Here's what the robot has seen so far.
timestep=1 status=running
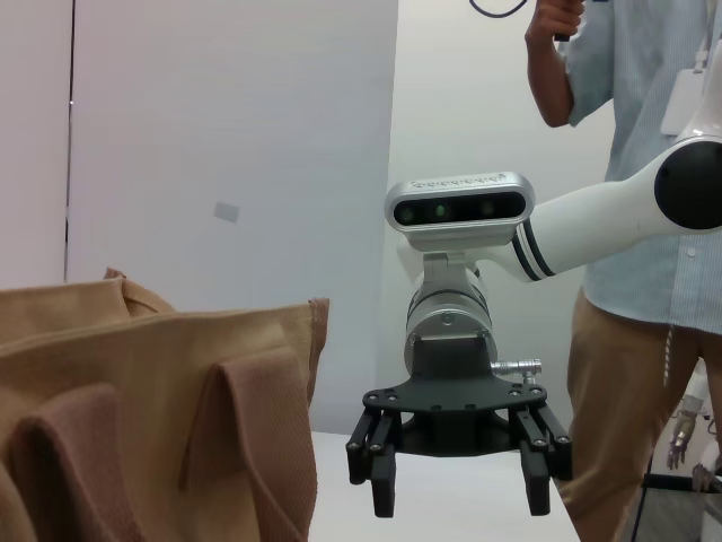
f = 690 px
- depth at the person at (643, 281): 37.2 in
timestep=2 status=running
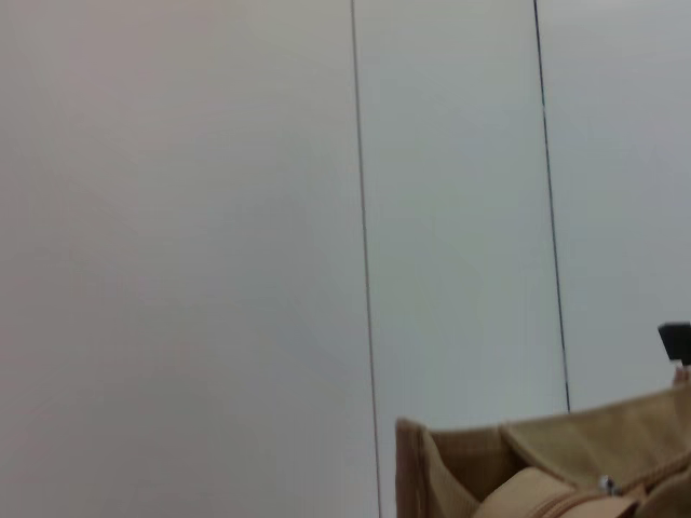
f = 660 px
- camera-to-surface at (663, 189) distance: 34.3 in
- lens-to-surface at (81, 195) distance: 17.1 in
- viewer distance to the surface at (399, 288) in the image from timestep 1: 73.9 in
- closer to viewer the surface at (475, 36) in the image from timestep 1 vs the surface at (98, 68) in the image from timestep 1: the surface at (98, 68) in the image from timestep 1
